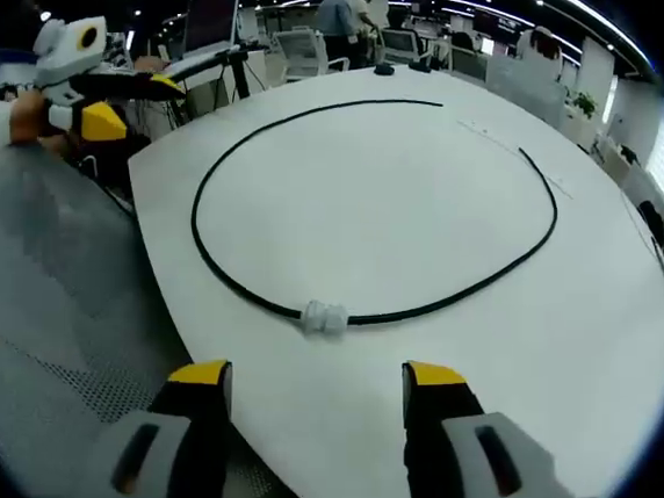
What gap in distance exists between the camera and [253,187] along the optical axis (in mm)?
280

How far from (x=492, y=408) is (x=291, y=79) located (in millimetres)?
2433

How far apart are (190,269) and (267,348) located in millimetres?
113

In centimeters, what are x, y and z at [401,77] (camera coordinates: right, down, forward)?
(23.7, -57.4, 64.6)

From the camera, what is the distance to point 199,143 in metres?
0.374

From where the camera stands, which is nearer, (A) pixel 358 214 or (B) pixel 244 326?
(B) pixel 244 326

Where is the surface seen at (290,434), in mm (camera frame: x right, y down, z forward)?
(-26, 124, 127)

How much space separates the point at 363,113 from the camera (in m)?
0.417

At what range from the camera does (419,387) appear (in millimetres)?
82

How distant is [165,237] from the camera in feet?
0.776

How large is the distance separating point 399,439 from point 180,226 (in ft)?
0.978

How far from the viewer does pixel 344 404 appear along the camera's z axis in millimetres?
141

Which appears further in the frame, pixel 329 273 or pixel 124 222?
pixel 124 222

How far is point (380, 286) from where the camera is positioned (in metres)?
0.197

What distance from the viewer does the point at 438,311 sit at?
7.11 inches

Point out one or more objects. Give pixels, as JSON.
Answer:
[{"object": "cable gland", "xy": [324, 318]}]

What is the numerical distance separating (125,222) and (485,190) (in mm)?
489

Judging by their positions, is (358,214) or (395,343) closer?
(395,343)
